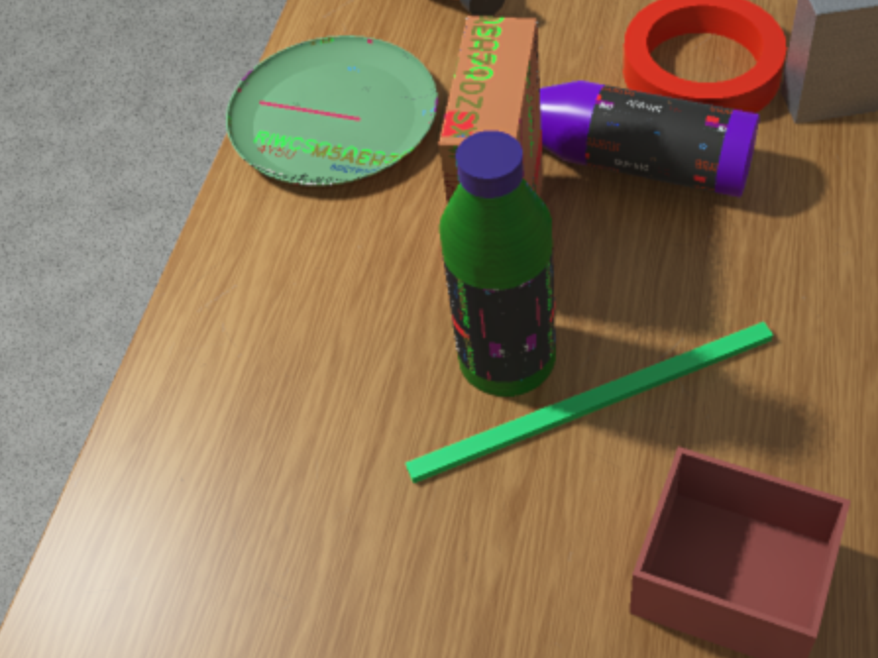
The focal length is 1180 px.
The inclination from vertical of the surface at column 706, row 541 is 90 deg.
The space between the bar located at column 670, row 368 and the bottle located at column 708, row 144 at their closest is 8.6 centimetres.
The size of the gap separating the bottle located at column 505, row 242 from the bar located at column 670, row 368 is 1.6 centimetres.
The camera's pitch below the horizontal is 54 deg.
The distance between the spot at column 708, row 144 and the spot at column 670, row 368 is 13.9 centimetres.
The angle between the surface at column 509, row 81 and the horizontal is 0 deg.
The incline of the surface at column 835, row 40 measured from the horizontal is 90 deg.
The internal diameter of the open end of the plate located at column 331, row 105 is 13.5 centimetres.
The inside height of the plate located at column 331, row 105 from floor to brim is 1.1 centimetres.
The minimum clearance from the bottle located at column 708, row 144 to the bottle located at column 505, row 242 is 11.0 centimetres.
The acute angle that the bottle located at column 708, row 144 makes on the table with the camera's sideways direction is 21 deg.
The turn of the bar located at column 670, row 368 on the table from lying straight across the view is 21 deg.
